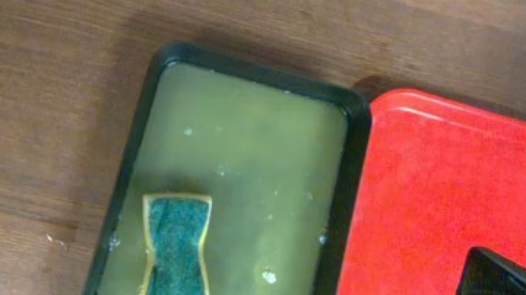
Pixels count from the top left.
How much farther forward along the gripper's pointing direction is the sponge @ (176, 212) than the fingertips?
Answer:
8.9in
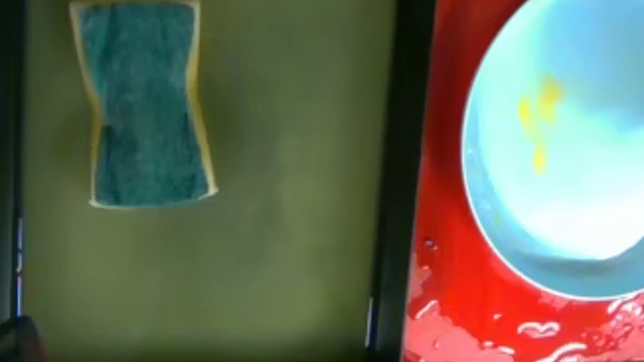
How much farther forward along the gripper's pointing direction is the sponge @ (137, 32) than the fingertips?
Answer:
7.5in
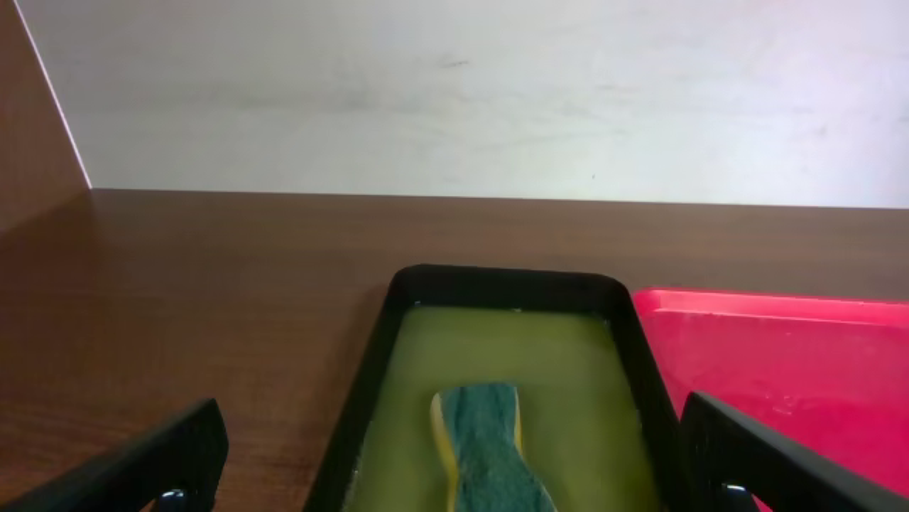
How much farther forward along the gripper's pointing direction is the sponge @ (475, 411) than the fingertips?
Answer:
5.2in
